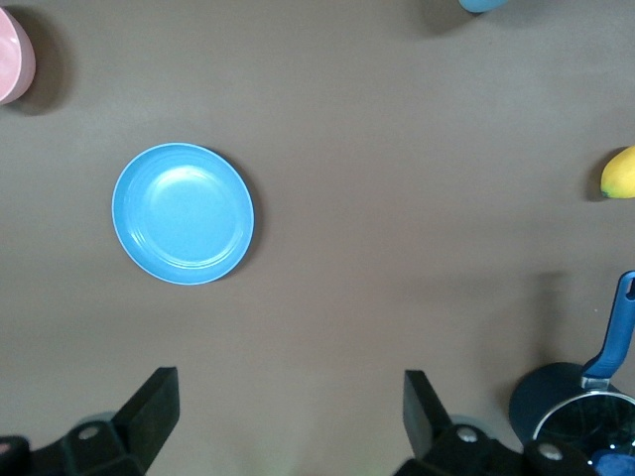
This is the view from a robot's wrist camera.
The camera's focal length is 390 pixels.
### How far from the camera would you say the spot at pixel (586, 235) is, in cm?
54.3cm

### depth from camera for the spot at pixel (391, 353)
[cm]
59.3cm

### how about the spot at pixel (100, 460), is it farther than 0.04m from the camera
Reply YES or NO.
YES

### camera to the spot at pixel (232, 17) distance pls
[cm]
49.3cm

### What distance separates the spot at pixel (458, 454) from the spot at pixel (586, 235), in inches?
22.4in

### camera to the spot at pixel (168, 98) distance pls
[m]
0.518m

